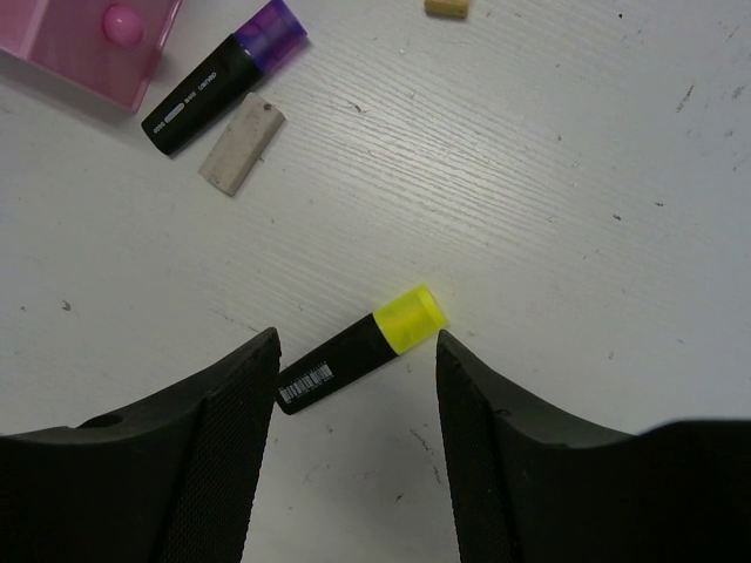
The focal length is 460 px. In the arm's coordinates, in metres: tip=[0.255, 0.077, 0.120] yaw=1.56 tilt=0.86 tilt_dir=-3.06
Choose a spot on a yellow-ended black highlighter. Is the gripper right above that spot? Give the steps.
Yellow-ended black highlighter: pixel (411, 319)
Where the gripper would land: (384, 314)
Error right in the picture: about 0.014 m
Error up in the picture: about -0.002 m
Picture right, in the arm's axes = (cos(yaw), sin(yaw)) = (cos(1.56), sin(1.56)) = (0.011, 1.000)
Picture up, in the arm's axes = (-sin(yaw), cos(yaw)) = (-1.000, 0.011)
Move = error right * picture right + error up * picture up = 0.014 * (0.011, 1.000) + (-0.002) * (-1.000, 0.011) = (0.002, 0.014) m
Target = tip + move = (0.255, 0.077) + (0.002, 0.014) = (0.257, 0.091) m
Distance to move = sqrt(0.002^2 + 0.014^2) = 0.014 m
Lined up (within 0.02 m)? 0.014 < 0.02, so yes
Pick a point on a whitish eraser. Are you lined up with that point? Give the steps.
Whitish eraser: pixel (256, 122)
Where the gripper would land: (384, 314)
Error right in the picture: about -0.070 m
Error up in the picture: about 0.103 m
Picture right, in the arm's axes = (cos(yaw), sin(yaw)) = (cos(1.56), sin(1.56)) = (0.011, 1.000)
Picture up, in the arm's axes = (-sin(yaw), cos(yaw)) = (-1.000, 0.011)
Move = error right * picture right + error up * picture up = -0.070 * (0.011, 1.000) + 0.103 * (-1.000, 0.011) = (-0.104, -0.069) m
Target = tip + move = (0.255, 0.077) + (-0.104, -0.069) = (0.151, 0.008) m
Distance to move = sqrt((-0.104)^2 + (-0.069)^2) = 0.125 m
Lined up (within 0.02 m)? 0.125 >= 0.02, so no
